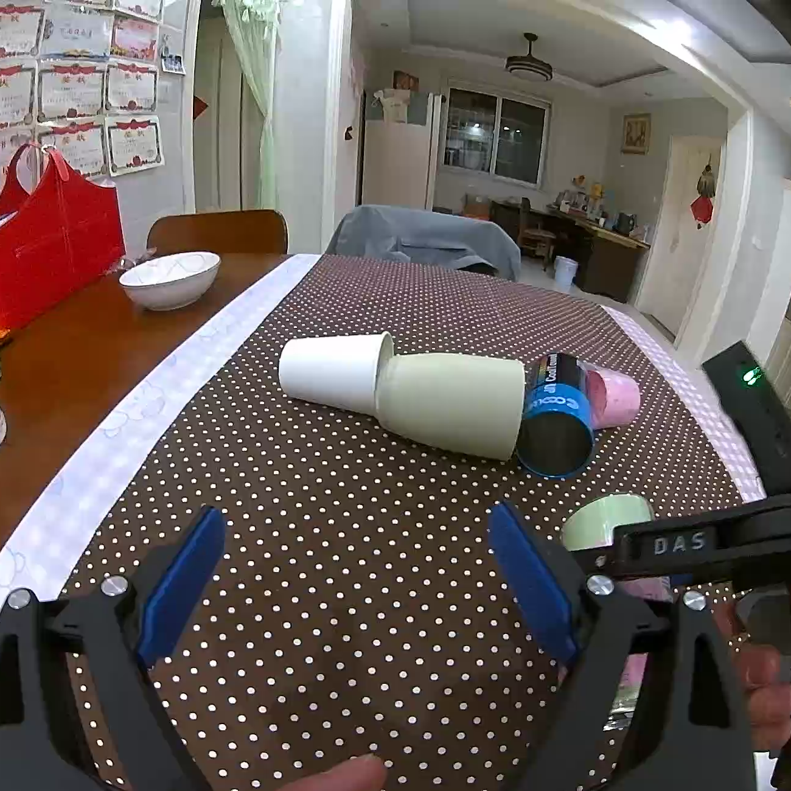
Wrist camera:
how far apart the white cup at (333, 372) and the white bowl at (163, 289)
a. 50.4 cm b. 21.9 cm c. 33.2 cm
c.
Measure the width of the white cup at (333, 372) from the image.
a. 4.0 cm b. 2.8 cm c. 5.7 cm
c.
